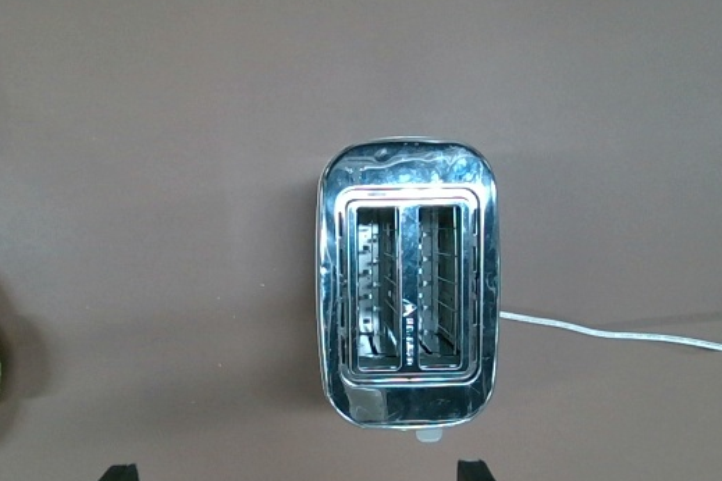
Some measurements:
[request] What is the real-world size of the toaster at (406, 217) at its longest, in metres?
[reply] 0.246 metres
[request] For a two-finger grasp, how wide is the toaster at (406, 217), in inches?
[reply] 6.0 inches
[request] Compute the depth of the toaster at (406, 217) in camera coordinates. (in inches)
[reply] 17.6 inches
